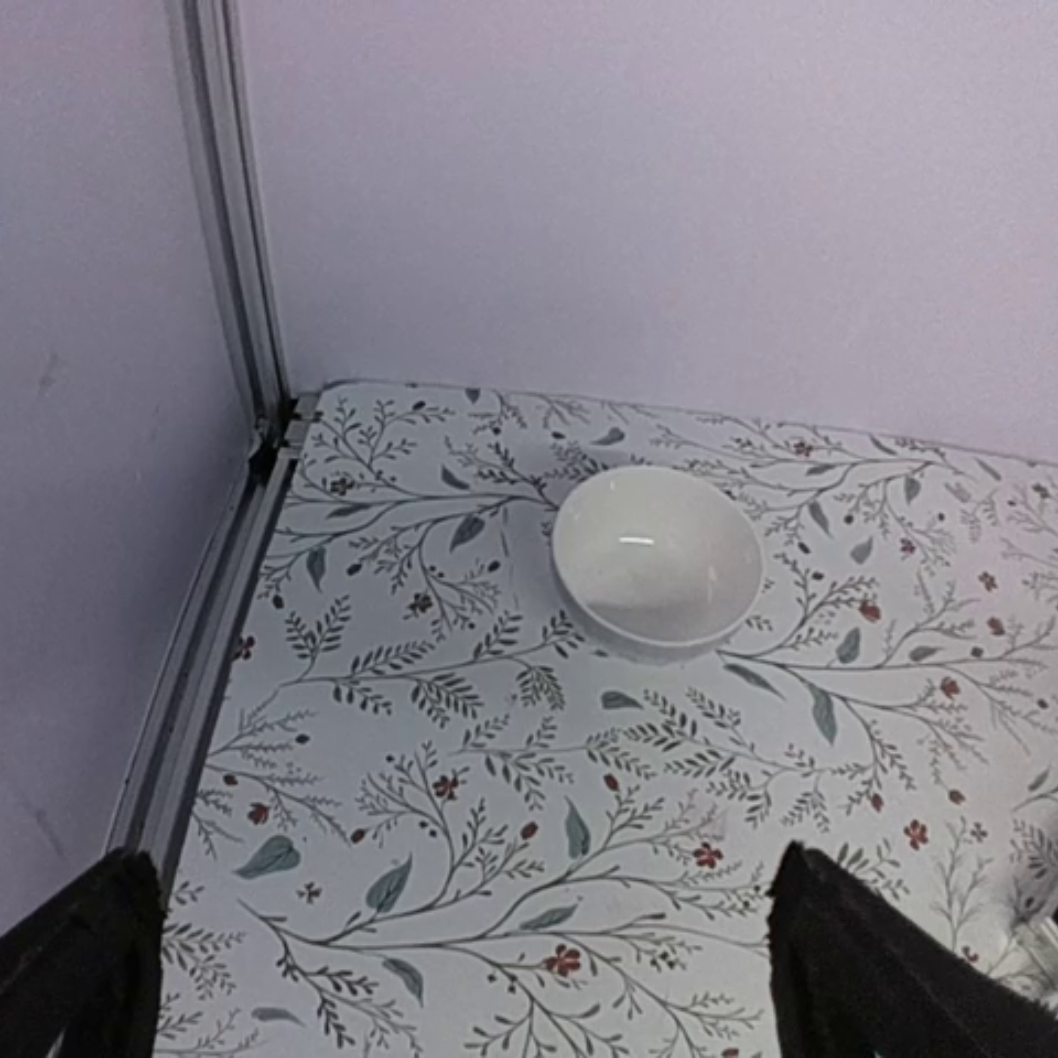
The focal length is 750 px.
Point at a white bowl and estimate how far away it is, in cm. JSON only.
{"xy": [657, 556], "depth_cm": 42.7}
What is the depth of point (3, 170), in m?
0.244
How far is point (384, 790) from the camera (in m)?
0.365
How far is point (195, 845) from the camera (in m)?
0.339
